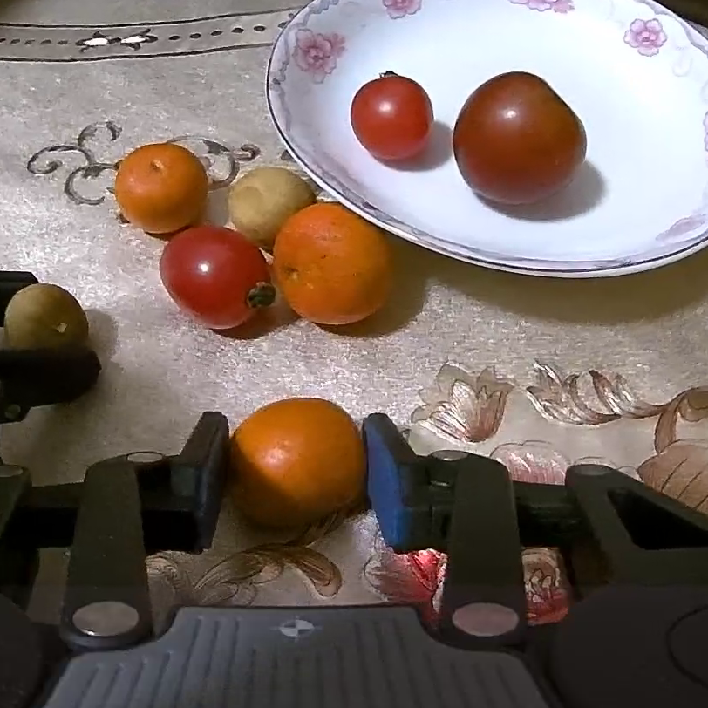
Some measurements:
<question>I'd like the distance from the camera to the small red tomato at (216, 274).</question>
<answer>Roughly 17.8 centimeters from the viewpoint.</answer>
<question>need width of the small red tomato at (216, 274)</question>
<answer>Roughly 2.8 centimeters.</answer>
<question>Based on this photo, what's the distance between the small red tomato at (216, 274) and the white flowered plate at (671, 172)?</question>
<answer>Roughly 16.1 centimeters in a straight line.</answer>
